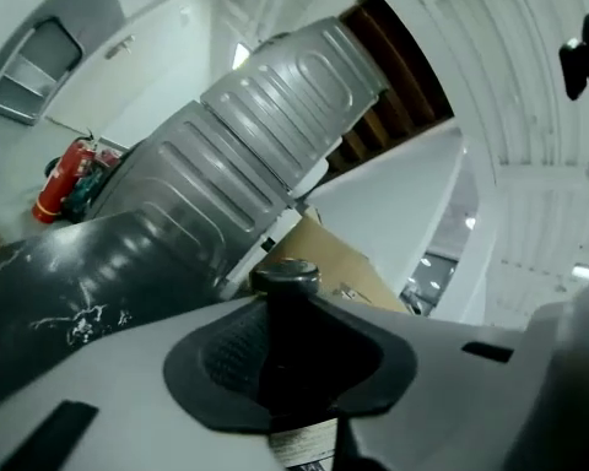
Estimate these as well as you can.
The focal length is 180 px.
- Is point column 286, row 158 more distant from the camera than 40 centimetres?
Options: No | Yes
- Yes
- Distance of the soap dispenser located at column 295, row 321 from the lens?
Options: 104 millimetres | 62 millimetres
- 104 millimetres
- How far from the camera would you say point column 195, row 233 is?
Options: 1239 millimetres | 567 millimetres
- 567 millimetres
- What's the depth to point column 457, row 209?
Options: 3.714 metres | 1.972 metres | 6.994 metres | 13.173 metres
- 1.972 metres
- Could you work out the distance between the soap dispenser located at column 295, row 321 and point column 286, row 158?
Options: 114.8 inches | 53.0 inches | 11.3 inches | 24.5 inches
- 24.5 inches
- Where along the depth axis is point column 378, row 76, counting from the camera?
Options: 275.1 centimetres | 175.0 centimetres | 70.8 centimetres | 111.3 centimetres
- 70.8 centimetres
